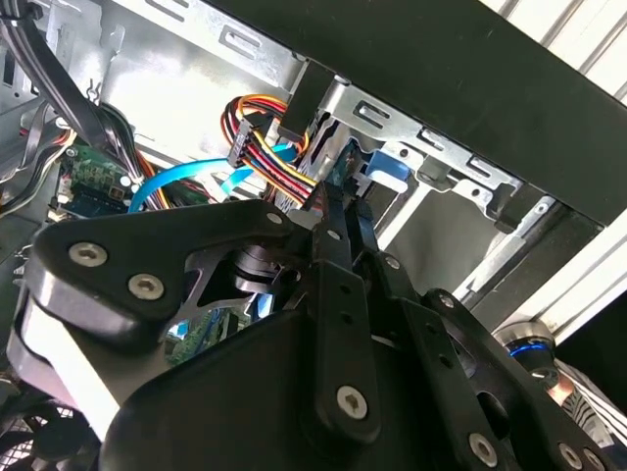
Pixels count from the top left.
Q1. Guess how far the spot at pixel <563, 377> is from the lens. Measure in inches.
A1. roughly 16.4 in

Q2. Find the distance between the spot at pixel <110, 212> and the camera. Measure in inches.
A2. roughly 11.7 in

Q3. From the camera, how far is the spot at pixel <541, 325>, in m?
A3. roughly 0.424 m

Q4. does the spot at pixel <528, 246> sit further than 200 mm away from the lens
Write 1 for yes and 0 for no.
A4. 0

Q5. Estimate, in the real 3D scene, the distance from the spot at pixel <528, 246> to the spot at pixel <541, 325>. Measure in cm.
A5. roughly 32.9 cm

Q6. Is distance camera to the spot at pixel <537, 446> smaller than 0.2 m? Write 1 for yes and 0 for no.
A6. 1

